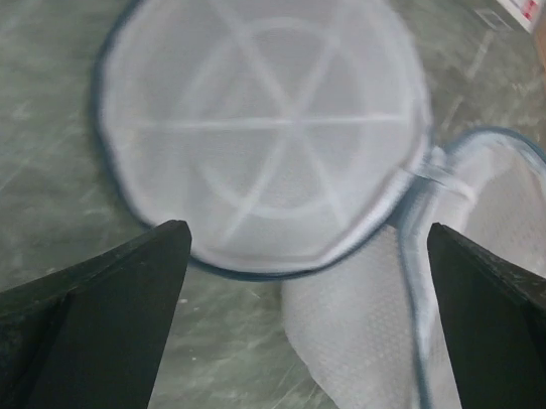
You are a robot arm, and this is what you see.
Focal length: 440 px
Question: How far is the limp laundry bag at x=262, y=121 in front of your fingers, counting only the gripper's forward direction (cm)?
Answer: Still 6.2 cm.

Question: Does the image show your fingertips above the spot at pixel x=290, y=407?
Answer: Yes.

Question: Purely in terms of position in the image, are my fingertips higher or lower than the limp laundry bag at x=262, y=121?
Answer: In the image, the fingertips appear lower than the limp laundry bag at x=262, y=121.

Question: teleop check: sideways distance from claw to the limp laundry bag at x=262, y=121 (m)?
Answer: Around 0.023 m left.

